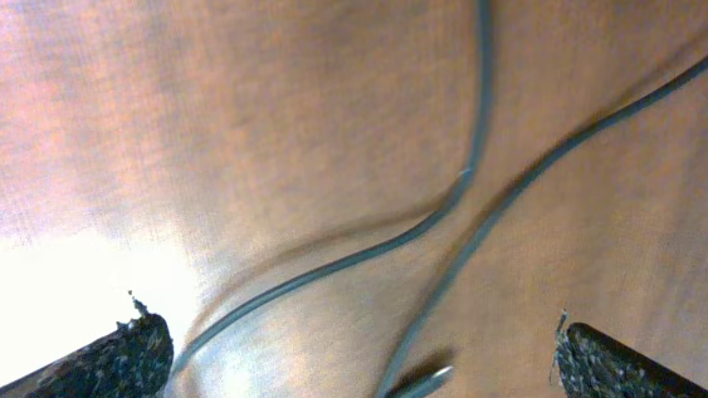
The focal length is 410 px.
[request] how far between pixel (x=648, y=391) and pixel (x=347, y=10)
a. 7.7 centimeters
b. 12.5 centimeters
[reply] b.
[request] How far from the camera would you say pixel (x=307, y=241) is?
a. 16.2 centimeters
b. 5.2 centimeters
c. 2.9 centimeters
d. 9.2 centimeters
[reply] a.
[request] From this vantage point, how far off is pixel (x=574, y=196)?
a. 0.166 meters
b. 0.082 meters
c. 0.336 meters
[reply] a.
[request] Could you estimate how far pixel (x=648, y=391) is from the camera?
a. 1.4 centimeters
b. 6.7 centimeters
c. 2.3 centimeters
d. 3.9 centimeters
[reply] b.
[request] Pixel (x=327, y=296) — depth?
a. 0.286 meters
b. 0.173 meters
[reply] b.
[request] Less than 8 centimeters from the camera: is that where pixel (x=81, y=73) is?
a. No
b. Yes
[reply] a.
